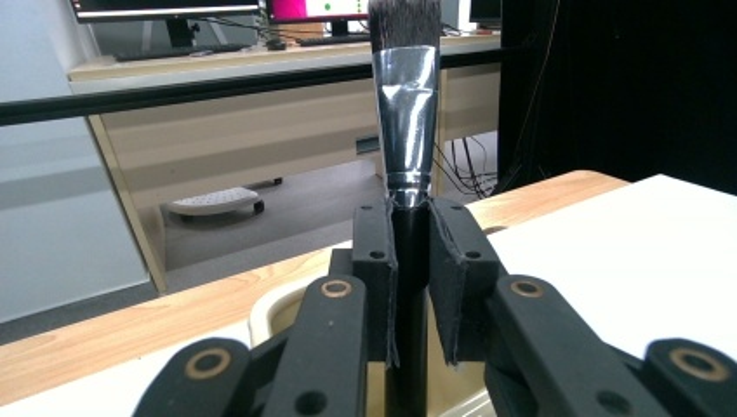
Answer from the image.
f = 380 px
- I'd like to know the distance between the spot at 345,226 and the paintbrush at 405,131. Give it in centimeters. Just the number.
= 156.9
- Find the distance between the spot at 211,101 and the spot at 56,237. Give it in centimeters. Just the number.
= 59.6
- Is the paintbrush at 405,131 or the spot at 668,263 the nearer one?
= paintbrush at 405,131
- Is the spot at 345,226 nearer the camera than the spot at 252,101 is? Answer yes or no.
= no
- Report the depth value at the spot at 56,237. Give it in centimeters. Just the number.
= 109.0
